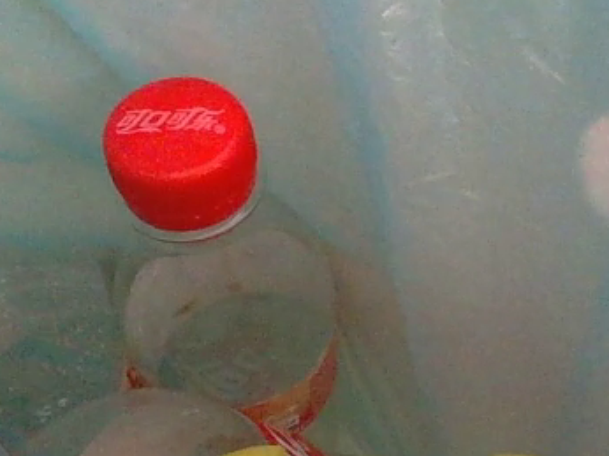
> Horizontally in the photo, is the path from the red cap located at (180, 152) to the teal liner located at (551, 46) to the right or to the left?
right
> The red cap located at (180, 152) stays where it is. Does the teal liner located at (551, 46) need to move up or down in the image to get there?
down
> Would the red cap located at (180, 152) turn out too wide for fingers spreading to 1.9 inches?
no
